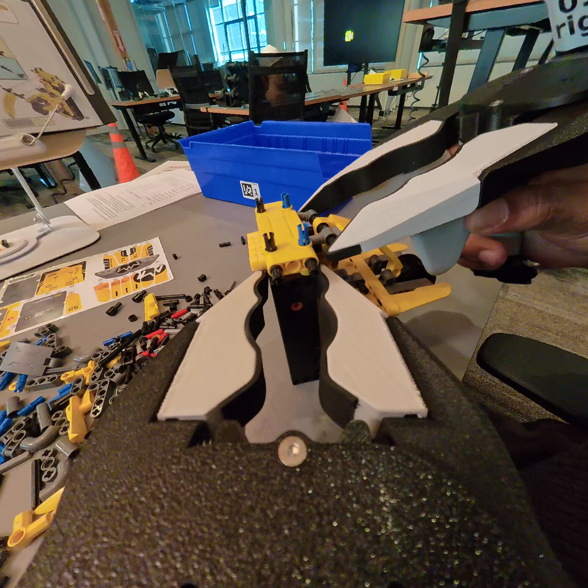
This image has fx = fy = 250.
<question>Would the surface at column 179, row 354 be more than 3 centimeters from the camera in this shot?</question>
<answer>yes</answer>
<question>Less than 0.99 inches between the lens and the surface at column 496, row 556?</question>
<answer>no</answer>
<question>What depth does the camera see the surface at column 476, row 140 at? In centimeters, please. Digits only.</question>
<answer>11.5</answer>
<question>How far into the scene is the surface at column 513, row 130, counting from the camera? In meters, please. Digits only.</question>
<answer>0.108</answer>
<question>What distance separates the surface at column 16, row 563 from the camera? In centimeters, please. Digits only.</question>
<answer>13.0</answer>
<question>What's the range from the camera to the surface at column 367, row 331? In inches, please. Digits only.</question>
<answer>3.5</answer>
